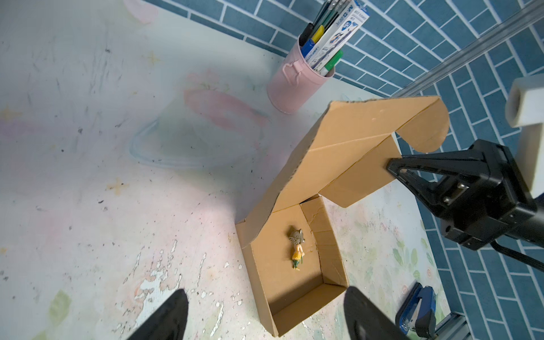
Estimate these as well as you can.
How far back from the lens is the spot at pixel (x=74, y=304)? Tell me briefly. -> Looks like 216 millimeters.
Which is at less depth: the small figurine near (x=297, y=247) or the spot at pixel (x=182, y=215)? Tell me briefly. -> The spot at pixel (x=182, y=215) sits closer.
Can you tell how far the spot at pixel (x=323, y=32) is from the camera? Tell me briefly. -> The depth is 343 millimeters.
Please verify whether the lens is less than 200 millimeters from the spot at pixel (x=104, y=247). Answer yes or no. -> No.
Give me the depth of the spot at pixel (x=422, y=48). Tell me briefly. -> The camera is 571 millimeters from the spot at pixel (x=422, y=48).
